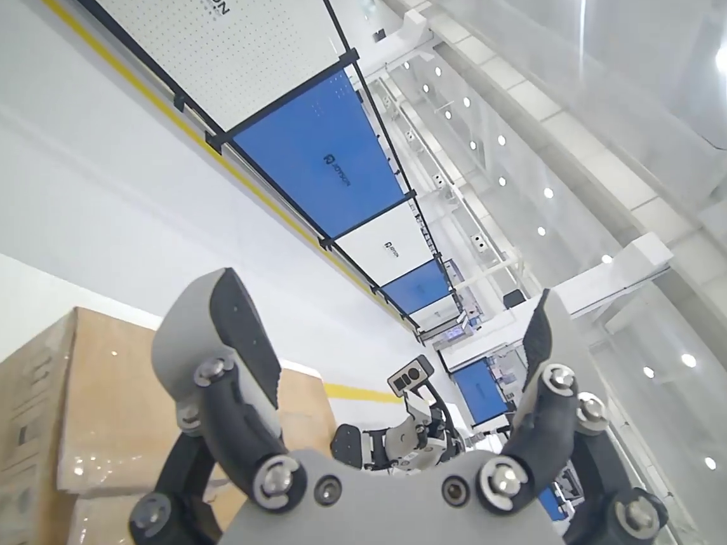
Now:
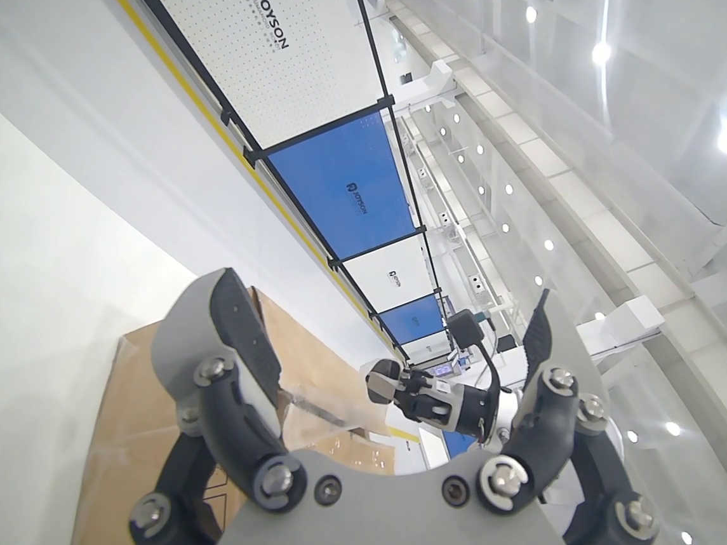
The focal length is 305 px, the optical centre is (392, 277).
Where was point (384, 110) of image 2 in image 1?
[349, 68]
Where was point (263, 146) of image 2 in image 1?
[226, 128]
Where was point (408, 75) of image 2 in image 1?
[381, 31]
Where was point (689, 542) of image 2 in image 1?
[713, 467]
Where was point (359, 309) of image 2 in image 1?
[360, 285]
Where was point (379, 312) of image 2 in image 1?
[381, 286]
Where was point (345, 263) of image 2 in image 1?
[337, 240]
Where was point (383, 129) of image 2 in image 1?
[352, 90]
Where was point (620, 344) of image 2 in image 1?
[630, 284]
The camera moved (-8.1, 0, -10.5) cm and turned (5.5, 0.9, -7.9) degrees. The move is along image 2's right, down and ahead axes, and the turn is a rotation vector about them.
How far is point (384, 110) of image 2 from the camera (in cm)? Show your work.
In image 1: (349, 68)
Lens distortion: small
With the camera's turn undone = (349, 68) rotated by (-5.5, -0.9, 7.9) degrees = (372, 104)
Shift in x = 372 - 384 = -12 px
Pixels from centre = 372 - 392 = -20 px
Depth = (focal length · move right - pixels from centre · move ahead) / shift = (305 · (-8.1) - (-20) · (-10.5)) / (-12) = (-2470.5 - 210) / (-12) = -2680.5 / (-12) = 223.4 cm
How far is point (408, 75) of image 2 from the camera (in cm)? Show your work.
In image 1: (381, 31)
Lens distortion: too large to triangulate
Estimated depth ≈ 935.0 cm
